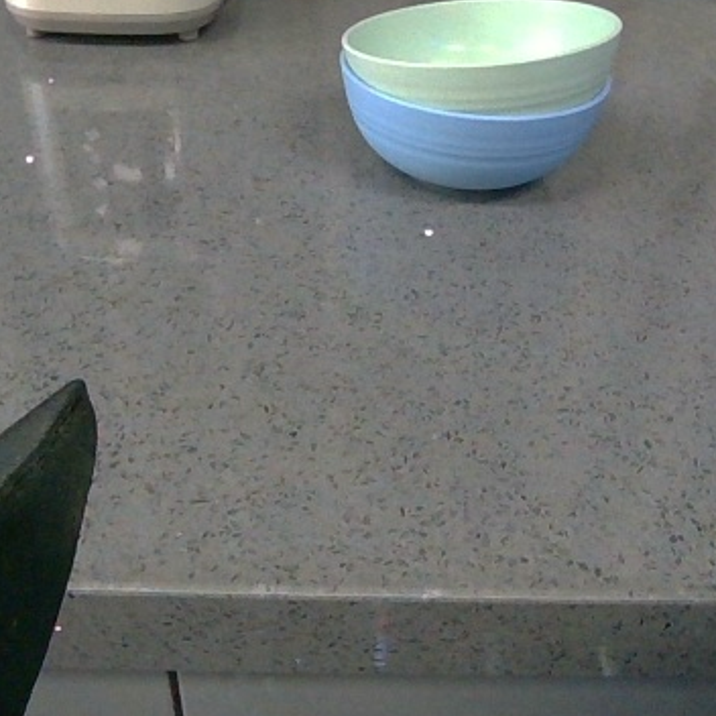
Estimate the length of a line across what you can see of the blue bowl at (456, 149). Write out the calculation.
Physical size ≈ 10.9 cm
Edges: (355, 119), (584, 138)
Size in the image = √((584 - 355)² + (138 - 119)²) = 230 px
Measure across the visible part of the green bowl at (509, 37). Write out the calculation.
Physical size ≈ 12.2 cm
Edges: (346, 55), (613, 55)
Size in the image = 613 - 346 = 267 px
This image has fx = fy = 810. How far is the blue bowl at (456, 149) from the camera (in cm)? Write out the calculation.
Distance from the camera = focal length × physical size / size in the image = 810 × 10.9 / 230 = 38.4 cm
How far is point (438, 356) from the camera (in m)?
0.30
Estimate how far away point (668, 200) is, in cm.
41.5
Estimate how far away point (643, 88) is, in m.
0.55
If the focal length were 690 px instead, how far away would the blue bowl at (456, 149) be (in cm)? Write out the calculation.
Distance from the camera = focal length × physical size / size in the image = 690 × 10.9 / 230 = 32.7 cm
